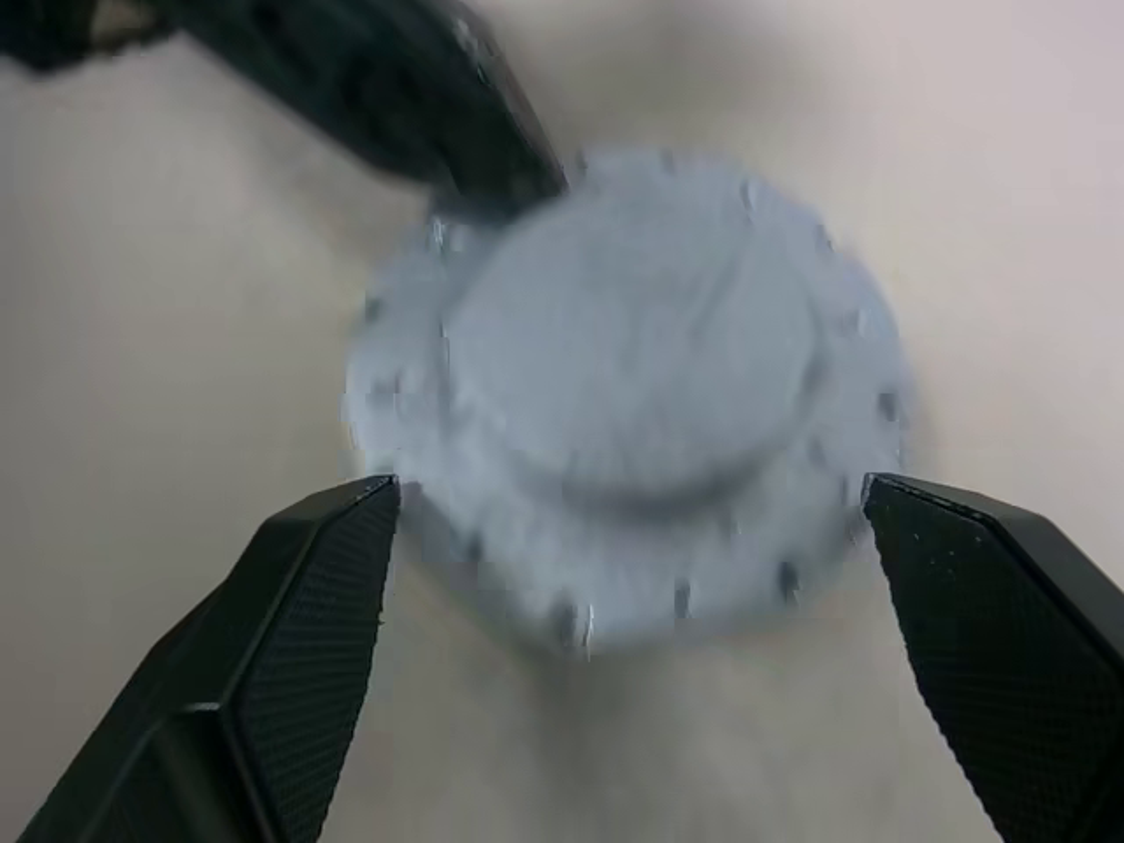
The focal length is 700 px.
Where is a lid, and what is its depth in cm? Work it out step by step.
Pixel: (640, 352)
Endpoints: (405, 499), (882, 296)
Size in the image = √((882 - 405)² + (499 - 296)²) = 518 px
Physical size ≈ 8.2 cm
Depth = focal length × physical size / size in the image = 700 × 8.2 / 518 = 11.1 cm
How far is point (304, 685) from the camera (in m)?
0.07
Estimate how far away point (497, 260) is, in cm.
12.2
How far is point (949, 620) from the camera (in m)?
0.08
